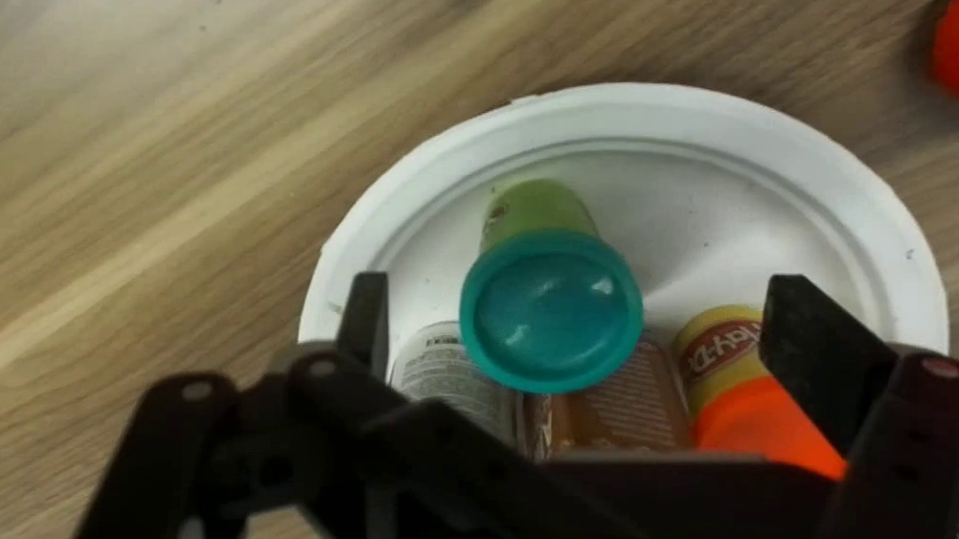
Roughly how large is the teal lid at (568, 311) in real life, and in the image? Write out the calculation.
Physical size ≈ 4.9 cm
Endpoints: (460, 311), (642, 311)
Apparent size = 642 − 460 = 182 px
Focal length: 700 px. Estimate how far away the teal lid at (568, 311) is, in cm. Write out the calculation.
Distance from the camera = focal length × physical size ÷ apparent size = 700 × 4.9 ÷ 182 = 18.8 cm
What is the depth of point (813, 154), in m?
0.204
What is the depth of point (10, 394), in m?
0.288
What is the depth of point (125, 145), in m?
0.240
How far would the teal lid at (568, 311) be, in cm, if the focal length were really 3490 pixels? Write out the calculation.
Distance from the camera = focal length × physical size ÷ apparent size = 3490 × 4.9 ÷ 182 = 94.0 cm
